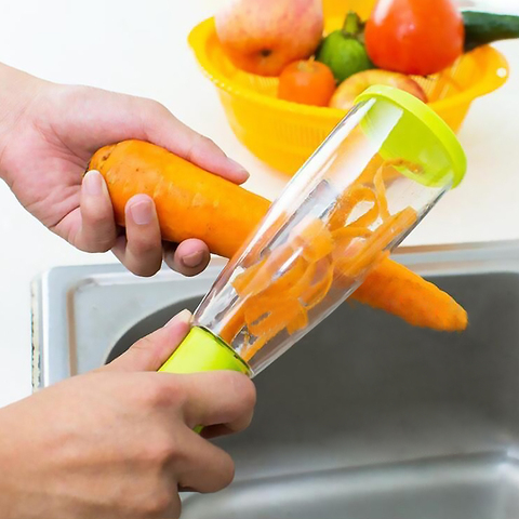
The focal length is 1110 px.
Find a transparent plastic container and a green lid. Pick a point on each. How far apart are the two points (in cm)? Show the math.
Transparent plastic container: pixel (325, 231), depth ≈ 53.4 cm
Green lid: pixel (416, 135), depth ≈ 50.0 cm
Gap across the image ≈ 5.7 cm
Depth gap = 53.4 - 50.0 = 3.4 cm
Straight-line distance = √(gap across the image² + depth gap²) = √(5.7² + 3.4²) = 6.6 cm
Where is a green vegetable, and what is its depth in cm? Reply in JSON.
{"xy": [345, 49], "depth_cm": 78.4}
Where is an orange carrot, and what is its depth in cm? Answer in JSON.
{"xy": [239, 218], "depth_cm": 61.2}
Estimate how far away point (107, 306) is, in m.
0.670
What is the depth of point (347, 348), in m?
0.715
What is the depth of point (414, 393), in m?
0.739
